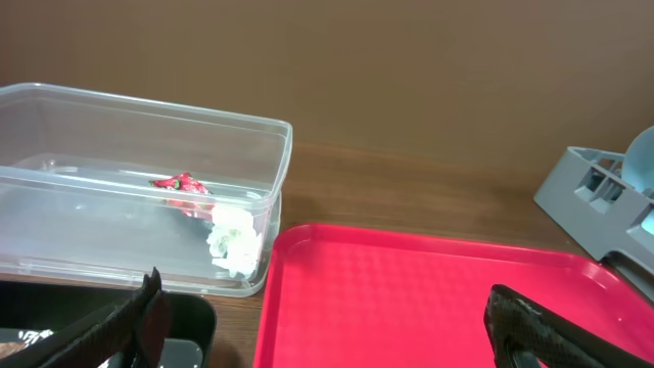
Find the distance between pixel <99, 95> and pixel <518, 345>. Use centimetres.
Approx. 45.9 centimetres.
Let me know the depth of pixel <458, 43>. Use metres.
Approx. 0.526 metres.
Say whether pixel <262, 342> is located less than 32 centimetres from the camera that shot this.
Yes.
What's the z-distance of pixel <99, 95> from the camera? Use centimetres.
Approx. 38.4 centimetres.
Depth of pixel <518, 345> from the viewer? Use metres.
Approx. 0.080 metres.
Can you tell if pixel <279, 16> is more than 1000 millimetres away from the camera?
No.
